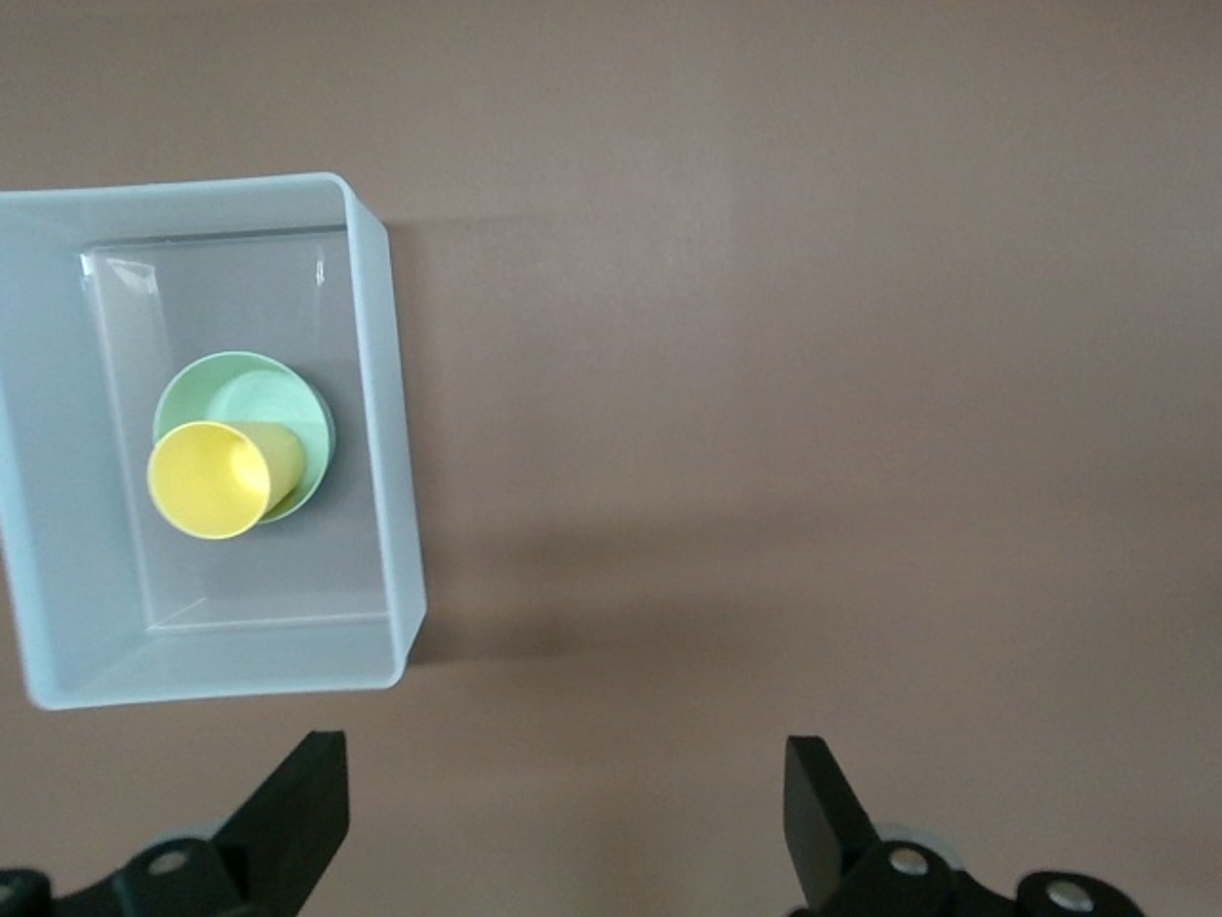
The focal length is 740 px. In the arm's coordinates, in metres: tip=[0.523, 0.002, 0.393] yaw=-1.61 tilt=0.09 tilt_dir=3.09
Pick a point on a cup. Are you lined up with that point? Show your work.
Cup: at (218, 476)
Where the gripper would land: (603, 457)
Gap right in the image ~ -0.259 m
Gap up in the image ~ 0.004 m
Image right, in the arm's axes = (cos(yaw), sin(yaw)) = (cos(-1.61), sin(-1.61)) = (-0.039, -0.999)
Image up, in the arm's axes = (-sin(yaw), cos(yaw)) = (0.999, -0.039)
Move = gap right * image right + gap up * image up = -0.259 * (-0.039, -0.999) + 0.004 * (0.999, -0.039) = (0.014, 0.259) m
Goal = tip + move = (0.523, 0.002) + (0.014, 0.259) = (0.537, 0.261) m
Length of the move = sqrt(0.014**2 + 0.259**2) = 0.259 m
Lined up (within 0.02 m)? 0.259 >= 0.02, so no
